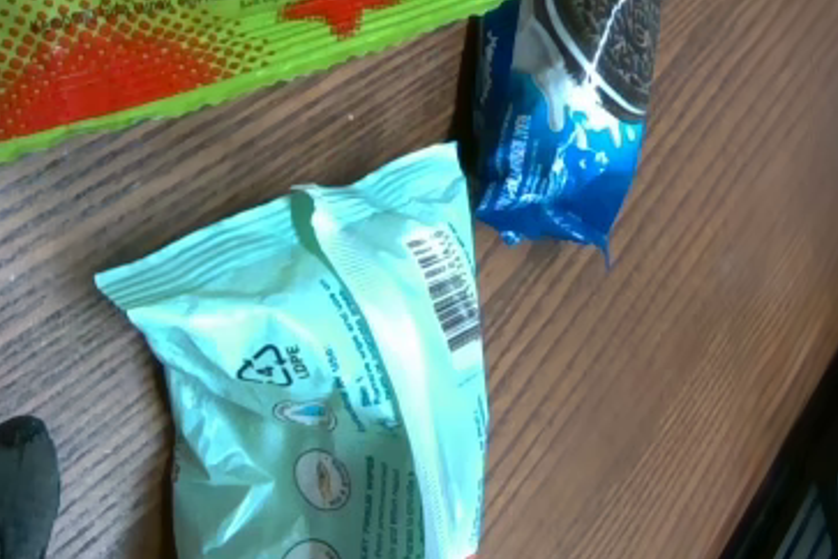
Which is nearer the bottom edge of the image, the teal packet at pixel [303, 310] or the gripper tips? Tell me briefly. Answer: The gripper tips are closer to the bottom edge than the teal packet at pixel [303, 310].
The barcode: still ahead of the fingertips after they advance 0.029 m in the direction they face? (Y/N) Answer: Y.
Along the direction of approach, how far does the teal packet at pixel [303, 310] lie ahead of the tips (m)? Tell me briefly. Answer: Close to 0.035 m.
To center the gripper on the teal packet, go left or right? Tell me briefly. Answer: For the teal packet, it's left.
